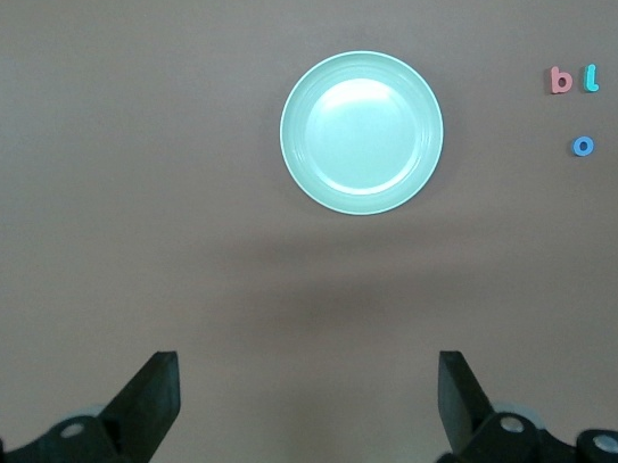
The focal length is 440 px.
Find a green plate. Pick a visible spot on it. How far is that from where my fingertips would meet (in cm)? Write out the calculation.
Where the fingertips would meet: at (310, 361), depth ≈ 16.4 cm
Green plate: at (361, 133), depth ≈ 55.4 cm
Ahead = object depth - fingertip depth = 55.4 - 16.4 = 39.0 cm
Right of the fingertips ≈ 3.9 cm
Down from the fingertips ≈ -13.9 cm
Straight-line distance = √(ahead² + right² + down²) = √(39.0² + 3.9² + (-13.9)²) = 41.6 cm
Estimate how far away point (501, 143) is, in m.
0.560
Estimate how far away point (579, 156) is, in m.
0.561
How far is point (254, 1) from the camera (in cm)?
53.9
